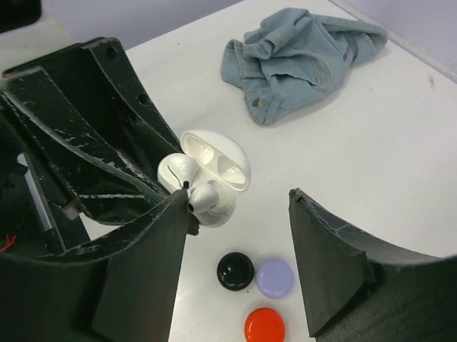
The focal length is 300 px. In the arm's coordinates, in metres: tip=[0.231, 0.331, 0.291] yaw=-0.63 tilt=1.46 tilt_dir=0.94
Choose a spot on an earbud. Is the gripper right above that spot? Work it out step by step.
Earbud: at (205, 197)
Spot straight below the gripper: (241, 288)
Error right in the image: about -0.017 m
Error up in the image: about -0.002 m
Image right, in the arm's axes = (cos(yaw), sin(yaw)) = (cos(-0.63), sin(-0.63)) = (0.808, -0.589)
Image up, in the arm's axes = (-sin(yaw), cos(yaw)) = (0.589, 0.808)
Move = error right * image right + error up * image up = -0.017 * (0.808, -0.589) + (-0.002) * (0.589, 0.808) = (-0.015, 0.008) m
Target = tip + move = (0.231, 0.331) + (-0.015, 0.008) = (0.216, 0.339) m
Distance to move = sqrt((-0.015)^2 + 0.008^2) = 0.017 m
Lined up (within 0.02 m)? 0.017 < 0.02, so yes
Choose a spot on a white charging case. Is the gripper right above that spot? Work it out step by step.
White charging case: at (223, 160)
Spot straight below the gripper: (241, 288)
Error right in the image: about -0.008 m
Error up in the image: about 0.018 m
Image right, in the arm's axes = (cos(yaw), sin(yaw)) = (cos(-0.63), sin(-0.63)) = (0.808, -0.589)
Image up, in the arm's axes = (-sin(yaw), cos(yaw)) = (0.589, 0.808)
Move = error right * image right + error up * image up = -0.008 * (0.808, -0.589) + 0.018 * (0.589, 0.808) = (0.004, 0.019) m
Target = tip + move = (0.231, 0.331) + (0.004, 0.019) = (0.235, 0.350) m
Distance to move = sqrt(0.004^2 + 0.019^2) = 0.019 m
Lined up (within 0.02 m)? 0.019 < 0.02, so yes
